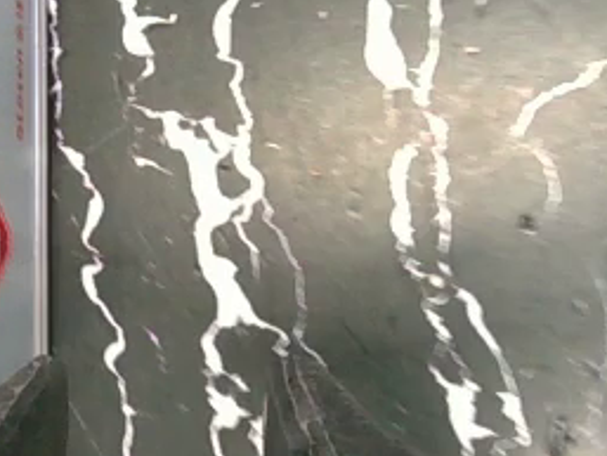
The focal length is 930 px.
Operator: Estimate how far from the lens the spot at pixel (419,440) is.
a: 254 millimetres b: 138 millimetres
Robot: a: 254 millimetres
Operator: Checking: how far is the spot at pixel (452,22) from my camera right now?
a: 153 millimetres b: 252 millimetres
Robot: b: 252 millimetres
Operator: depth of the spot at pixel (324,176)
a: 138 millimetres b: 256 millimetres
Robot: b: 256 millimetres
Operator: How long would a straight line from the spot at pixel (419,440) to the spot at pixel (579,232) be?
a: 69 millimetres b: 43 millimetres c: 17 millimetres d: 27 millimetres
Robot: a: 69 millimetres
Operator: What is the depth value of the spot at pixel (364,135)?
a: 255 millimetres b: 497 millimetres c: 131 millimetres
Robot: a: 255 millimetres
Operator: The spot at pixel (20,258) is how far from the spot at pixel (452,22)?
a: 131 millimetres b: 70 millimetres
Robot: a: 131 millimetres
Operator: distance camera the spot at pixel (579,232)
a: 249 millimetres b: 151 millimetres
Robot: a: 249 millimetres
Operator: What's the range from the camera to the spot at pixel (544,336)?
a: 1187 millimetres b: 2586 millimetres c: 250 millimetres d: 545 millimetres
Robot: c: 250 millimetres
